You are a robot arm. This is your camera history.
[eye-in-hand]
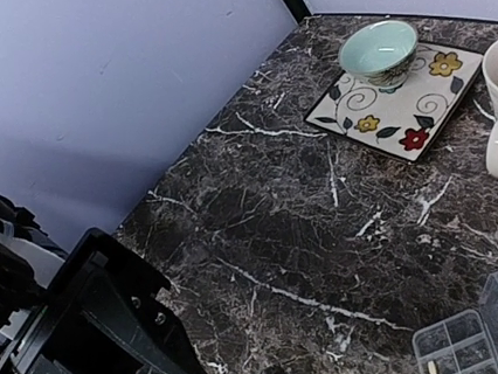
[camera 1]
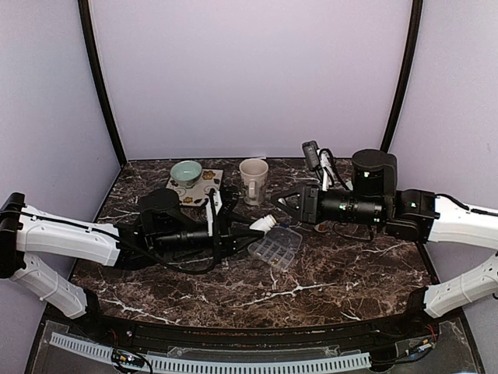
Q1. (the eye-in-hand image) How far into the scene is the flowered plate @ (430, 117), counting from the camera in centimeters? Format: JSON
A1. {"answer_cm": 46.7}

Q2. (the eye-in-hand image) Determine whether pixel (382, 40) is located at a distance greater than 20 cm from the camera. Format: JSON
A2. {"answer": true}

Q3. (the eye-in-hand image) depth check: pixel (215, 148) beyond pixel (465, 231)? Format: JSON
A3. {"answer": true}

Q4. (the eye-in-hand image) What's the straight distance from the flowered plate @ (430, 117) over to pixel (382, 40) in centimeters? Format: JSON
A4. {"answer_cm": 15.0}

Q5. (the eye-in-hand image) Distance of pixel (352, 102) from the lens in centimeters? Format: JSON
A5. {"answer_cm": 56.6}

